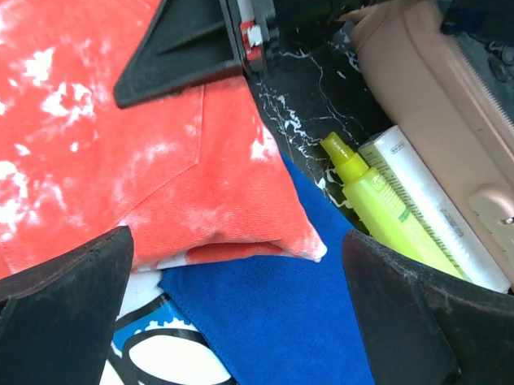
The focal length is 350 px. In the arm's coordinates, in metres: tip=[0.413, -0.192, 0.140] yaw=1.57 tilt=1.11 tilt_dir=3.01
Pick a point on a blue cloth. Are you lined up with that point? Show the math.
Blue cloth: at (266, 304)
Where the gripper would land if it went straight down: (215, 243)
Gap right in the image ≈ 0.049 m
Gap up in the image ≈ -0.039 m
Image right, in the arm's axes = (cos(yaw), sin(yaw)) = (cos(1.57), sin(1.57)) = (0.001, 1.000)
Image up, in the arm's axes = (-sin(yaw), cos(yaw)) = (-1.000, 0.001)
Move = gap right · image right + gap up · image up = 0.049 · (0.001, 1.000) + (-0.039) · (-1.000, 0.001) = (0.039, 0.049) m
Target = tip + move = (0.413, -0.192) + (0.039, 0.049) = (0.452, -0.143) m
Distance to move = √(0.039² + 0.049²) = 0.063 m
Lined up (within 0.02 m)? 0.063 ≥ 0.02, so no
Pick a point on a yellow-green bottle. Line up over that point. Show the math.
Yellow-green bottle: at (388, 218)
Where the gripper would land if it went straight down: (215, 243)
Gap right in the image ≈ 0.141 m
Gap up in the image ≈ 0.024 m
Image right, in the arm's axes = (cos(yaw), sin(yaw)) = (cos(1.57), sin(1.57)) = (0.001, 1.000)
Image up, in the arm's axes = (-sin(yaw), cos(yaw)) = (-1.000, 0.001)
Move = gap right · image right + gap up · image up = 0.141 · (0.001, 1.000) + 0.024 · (-1.000, 0.001) = (-0.024, 0.141) m
Target = tip + move = (0.413, -0.192) + (-0.024, 0.141) = (0.389, -0.051) m
Distance to move = √((-0.024)² + 0.141²) = 0.143 m
Lined up before the move (within 0.02 m)? 0.143 ≥ 0.02, so no
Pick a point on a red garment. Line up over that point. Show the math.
Red garment: at (38, 166)
Where the gripper would land if it went straight down: (215, 243)
Gap right in the image ≈ -0.104 m
Gap up in the image ≈ 0.047 m
Image right, in the arm's axes = (cos(yaw), sin(yaw)) = (cos(1.57), sin(1.57)) = (0.001, 1.000)
Image up, in the arm's axes = (-sin(yaw), cos(yaw)) = (-1.000, 0.001)
Move = gap right · image right + gap up · image up = -0.104 · (0.001, 1.000) + 0.047 · (-1.000, 0.001) = (-0.047, -0.104) m
Target = tip + move = (0.413, -0.192) + (-0.047, -0.104) = (0.366, -0.296) m
Distance to move = √((-0.047)² + (-0.104)²) = 0.114 m
Lined up before the move (within 0.02 m)? 0.114 ≥ 0.02, so no
